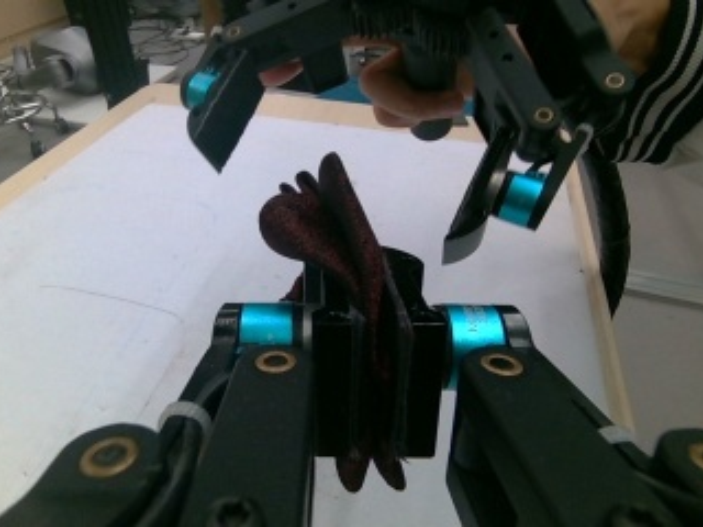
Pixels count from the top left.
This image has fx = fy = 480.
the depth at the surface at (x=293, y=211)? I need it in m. 0.100
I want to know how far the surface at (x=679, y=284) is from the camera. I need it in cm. 148.7
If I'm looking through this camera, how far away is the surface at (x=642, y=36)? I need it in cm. 23.1
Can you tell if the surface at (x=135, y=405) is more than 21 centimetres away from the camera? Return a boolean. true
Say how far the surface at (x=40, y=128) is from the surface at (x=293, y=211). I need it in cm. 228.9
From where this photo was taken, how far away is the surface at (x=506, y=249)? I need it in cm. 40.4
